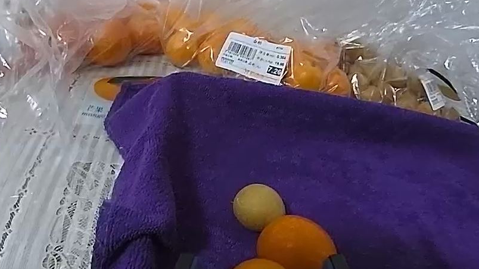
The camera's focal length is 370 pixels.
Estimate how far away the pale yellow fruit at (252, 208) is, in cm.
17.7
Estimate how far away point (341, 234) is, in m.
0.196
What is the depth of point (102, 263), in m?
0.117
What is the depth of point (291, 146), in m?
0.243
